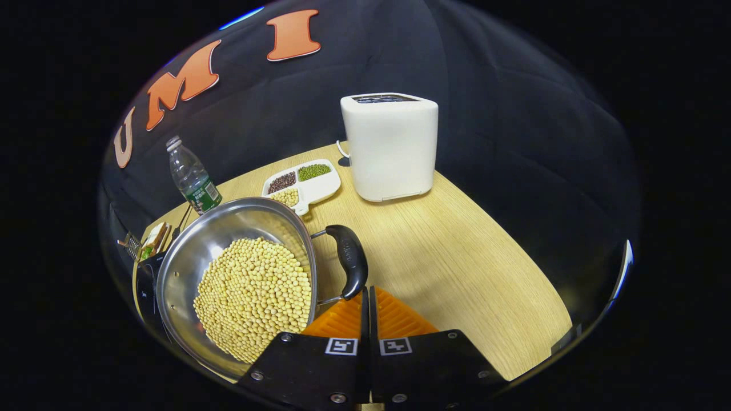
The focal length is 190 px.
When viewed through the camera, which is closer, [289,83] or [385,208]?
[385,208]

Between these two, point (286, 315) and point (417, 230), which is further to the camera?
point (417, 230)

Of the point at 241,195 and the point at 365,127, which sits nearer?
the point at 365,127

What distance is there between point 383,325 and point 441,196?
0.230m

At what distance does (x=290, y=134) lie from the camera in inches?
19.23

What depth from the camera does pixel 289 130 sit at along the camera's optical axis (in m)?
0.479

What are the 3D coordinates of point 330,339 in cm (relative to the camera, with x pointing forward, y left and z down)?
(6.2, 1.6, 6.8)

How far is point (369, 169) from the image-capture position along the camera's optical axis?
219 mm

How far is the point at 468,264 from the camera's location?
0.172 m

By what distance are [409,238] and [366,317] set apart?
134mm

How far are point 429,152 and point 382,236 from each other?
0.132m

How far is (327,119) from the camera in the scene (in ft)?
1.627

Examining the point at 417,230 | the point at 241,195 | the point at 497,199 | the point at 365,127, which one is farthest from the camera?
the point at 497,199

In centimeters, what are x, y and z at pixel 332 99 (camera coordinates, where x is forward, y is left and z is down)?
(45.3, 10.4, -38.2)

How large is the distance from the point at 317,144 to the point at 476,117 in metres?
0.527

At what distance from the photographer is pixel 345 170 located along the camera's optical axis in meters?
0.360

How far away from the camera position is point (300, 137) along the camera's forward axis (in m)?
0.505

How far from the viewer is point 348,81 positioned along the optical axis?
1.397 ft

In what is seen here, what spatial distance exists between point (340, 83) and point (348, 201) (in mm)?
445

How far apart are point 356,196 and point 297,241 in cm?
12.8

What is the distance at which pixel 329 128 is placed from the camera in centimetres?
51.8

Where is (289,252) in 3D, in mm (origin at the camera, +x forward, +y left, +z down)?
(207, 95, 60)

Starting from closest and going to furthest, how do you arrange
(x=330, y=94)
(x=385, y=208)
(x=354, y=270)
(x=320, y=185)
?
(x=354, y=270)
(x=385, y=208)
(x=320, y=185)
(x=330, y=94)
